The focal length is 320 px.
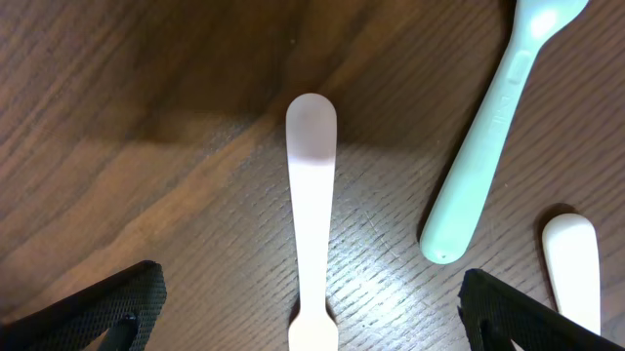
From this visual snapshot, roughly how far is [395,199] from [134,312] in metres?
0.11

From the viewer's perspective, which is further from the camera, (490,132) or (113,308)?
(490,132)

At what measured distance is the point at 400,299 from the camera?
162 mm

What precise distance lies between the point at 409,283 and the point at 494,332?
0.08 meters

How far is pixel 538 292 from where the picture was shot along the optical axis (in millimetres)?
158

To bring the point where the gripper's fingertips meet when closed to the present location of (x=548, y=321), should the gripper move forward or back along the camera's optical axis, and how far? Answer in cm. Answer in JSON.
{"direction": "back", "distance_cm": 3.0}

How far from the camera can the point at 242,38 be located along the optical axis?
5.35 inches

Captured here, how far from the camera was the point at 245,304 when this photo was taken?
0.17 m

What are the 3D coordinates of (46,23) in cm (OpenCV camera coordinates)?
(-11.5, -6.6, 13.7)

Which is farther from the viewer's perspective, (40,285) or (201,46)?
(40,285)

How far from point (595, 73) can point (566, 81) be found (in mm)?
11

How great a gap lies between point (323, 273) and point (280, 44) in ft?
0.36

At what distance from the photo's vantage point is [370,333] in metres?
0.17

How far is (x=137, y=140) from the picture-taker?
0.15 meters

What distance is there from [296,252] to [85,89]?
124mm

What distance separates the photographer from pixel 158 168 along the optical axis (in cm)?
15.0

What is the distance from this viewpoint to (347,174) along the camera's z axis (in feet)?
0.48

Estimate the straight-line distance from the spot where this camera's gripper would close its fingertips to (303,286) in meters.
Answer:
0.07

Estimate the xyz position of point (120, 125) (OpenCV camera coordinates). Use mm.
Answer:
(-88, -23, 146)

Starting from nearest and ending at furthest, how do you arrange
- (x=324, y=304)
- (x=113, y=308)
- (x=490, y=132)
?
(x=113, y=308), (x=490, y=132), (x=324, y=304)

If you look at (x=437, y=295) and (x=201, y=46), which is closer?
(x=201, y=46)

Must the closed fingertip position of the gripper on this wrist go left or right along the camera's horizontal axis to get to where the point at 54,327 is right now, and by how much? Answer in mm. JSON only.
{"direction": "left", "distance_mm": 49}

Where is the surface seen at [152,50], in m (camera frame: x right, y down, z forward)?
(-0.069, -0.055, 0.138)

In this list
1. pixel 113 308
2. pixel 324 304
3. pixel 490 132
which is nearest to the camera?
pixel 113 308

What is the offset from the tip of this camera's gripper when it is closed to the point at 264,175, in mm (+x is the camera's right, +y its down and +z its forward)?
(-21, -34, 54)

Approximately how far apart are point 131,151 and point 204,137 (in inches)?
1.43

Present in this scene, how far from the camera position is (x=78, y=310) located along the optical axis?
0.217 feet
